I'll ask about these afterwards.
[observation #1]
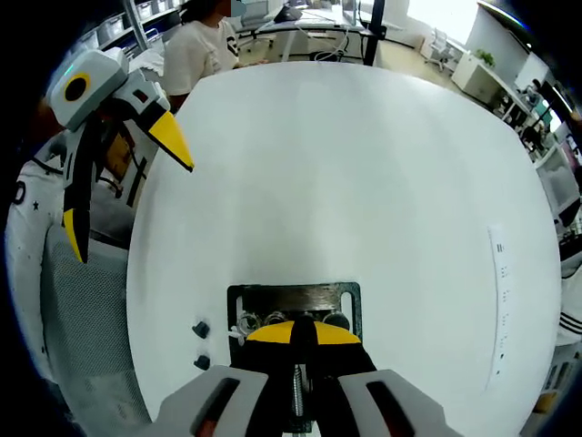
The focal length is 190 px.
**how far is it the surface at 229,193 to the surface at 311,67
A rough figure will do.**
About 0.37m

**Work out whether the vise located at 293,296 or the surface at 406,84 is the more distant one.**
The surface at 406,84

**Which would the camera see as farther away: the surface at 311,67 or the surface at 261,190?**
The surface at 311,67

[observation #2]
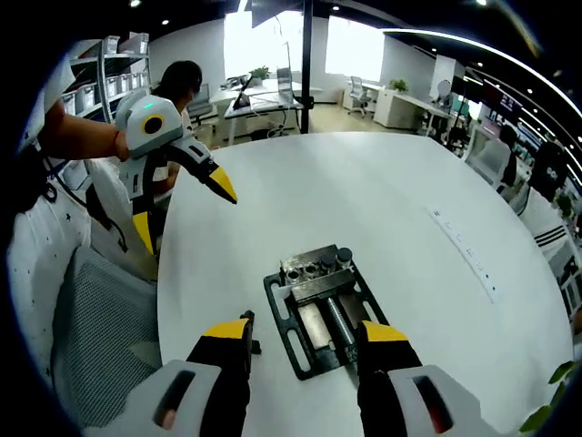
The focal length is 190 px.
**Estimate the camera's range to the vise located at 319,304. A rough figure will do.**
About 0.23m

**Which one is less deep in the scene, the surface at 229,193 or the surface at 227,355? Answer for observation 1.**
The surface at 227,355

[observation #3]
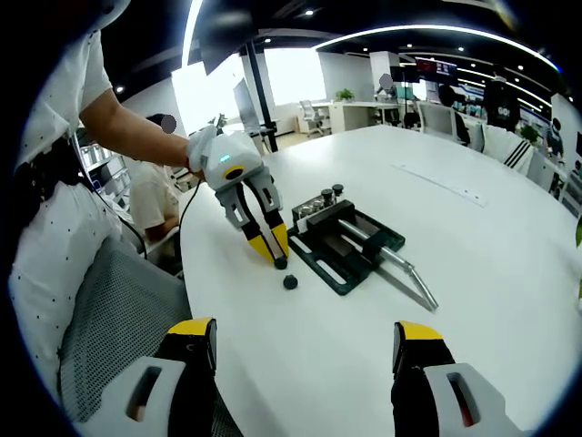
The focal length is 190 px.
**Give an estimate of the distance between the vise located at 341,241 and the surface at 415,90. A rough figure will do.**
About 4.99m

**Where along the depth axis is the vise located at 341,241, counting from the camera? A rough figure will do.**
About 0.27m

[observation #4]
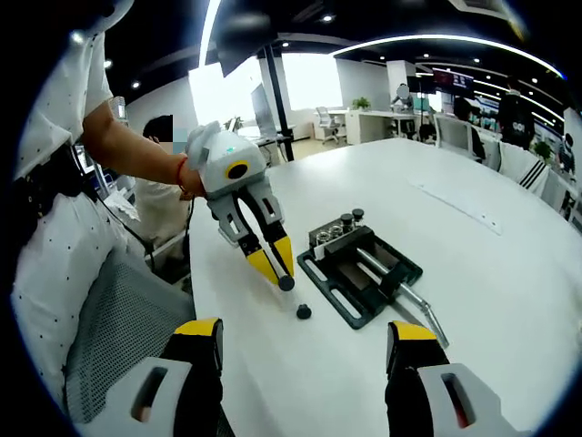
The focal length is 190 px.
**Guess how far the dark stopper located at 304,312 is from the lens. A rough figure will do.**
About 0.23m

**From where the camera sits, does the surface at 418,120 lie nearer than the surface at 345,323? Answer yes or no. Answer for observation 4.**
No

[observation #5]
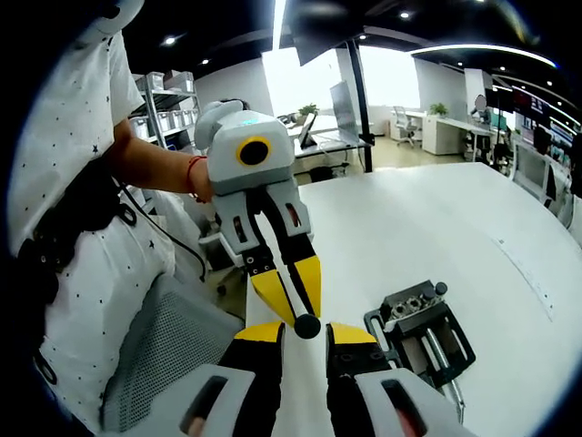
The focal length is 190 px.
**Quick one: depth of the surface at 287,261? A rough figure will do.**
About 0.16m

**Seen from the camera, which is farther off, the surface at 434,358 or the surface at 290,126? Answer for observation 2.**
The surface at 290,126

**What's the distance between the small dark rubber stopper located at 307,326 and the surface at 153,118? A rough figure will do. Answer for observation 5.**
About 2.09m

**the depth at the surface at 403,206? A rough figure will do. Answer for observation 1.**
About 0.22m

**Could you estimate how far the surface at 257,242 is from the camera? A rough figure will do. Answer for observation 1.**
About 0.21m

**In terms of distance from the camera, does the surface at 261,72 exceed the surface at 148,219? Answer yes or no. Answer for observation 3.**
Yes

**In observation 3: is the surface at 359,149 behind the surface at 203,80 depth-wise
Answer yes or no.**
No

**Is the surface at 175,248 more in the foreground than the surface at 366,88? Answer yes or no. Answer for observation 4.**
Yes

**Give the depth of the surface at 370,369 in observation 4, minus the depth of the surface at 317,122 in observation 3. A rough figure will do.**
-3.69m

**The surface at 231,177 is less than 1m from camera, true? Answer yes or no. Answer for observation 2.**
Yes

